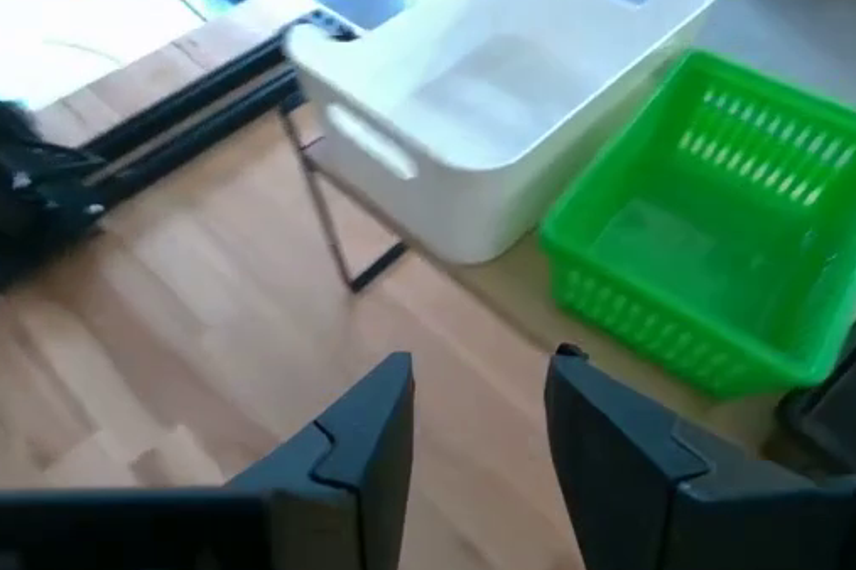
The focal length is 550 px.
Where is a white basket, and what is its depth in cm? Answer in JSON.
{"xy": [490, 91], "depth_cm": 36.7}
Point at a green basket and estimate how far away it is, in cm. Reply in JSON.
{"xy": [726, 211], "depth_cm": 30.7}
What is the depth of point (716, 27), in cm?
211.6
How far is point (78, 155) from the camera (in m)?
0.497
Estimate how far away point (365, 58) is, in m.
0.331
